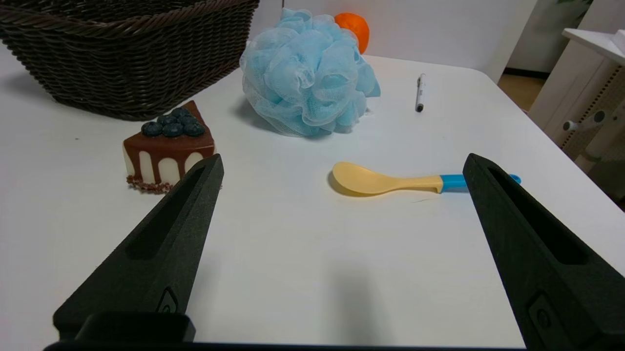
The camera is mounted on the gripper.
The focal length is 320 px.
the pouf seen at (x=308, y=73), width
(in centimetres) Around 13.5cm
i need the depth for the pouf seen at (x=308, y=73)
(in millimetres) Around 291mm
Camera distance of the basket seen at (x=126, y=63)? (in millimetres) Around 288mm
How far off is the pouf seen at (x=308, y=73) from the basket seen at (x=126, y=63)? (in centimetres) Around 16.6cm
